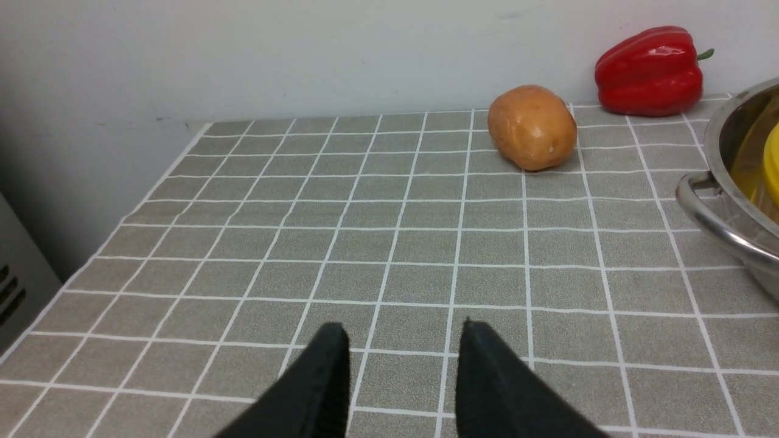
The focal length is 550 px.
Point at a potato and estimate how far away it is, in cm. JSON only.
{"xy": [531, 123], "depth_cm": 43.0}
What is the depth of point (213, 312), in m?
0.36
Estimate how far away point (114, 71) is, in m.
0.60
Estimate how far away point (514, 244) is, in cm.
38.6
